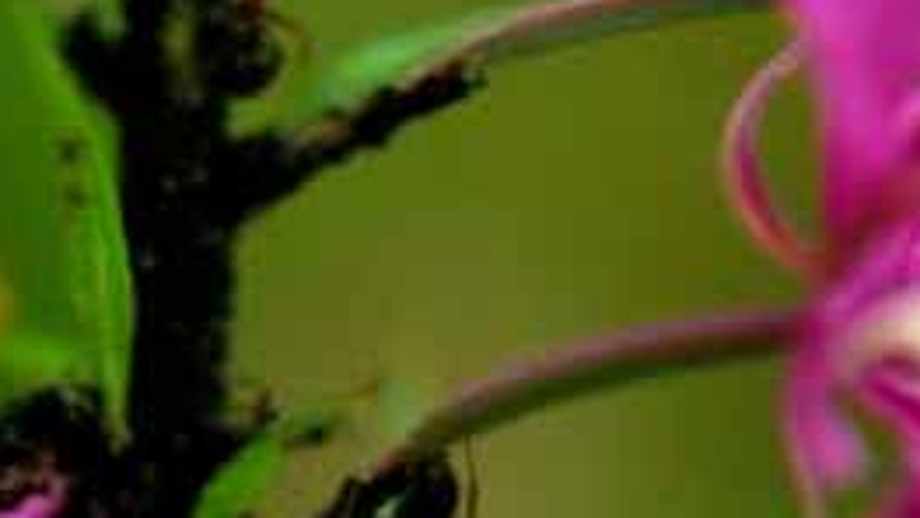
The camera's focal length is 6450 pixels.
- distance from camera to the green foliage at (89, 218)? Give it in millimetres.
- 236 millimetres.
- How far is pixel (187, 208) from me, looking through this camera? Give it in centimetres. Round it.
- 24 centimetres.
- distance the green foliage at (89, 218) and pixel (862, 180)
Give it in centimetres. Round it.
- 3 centimetres.
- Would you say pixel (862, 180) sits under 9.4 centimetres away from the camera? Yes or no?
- No.
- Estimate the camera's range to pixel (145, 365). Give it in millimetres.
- 244 millimetres.
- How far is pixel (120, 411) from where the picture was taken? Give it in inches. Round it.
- 10 inches.
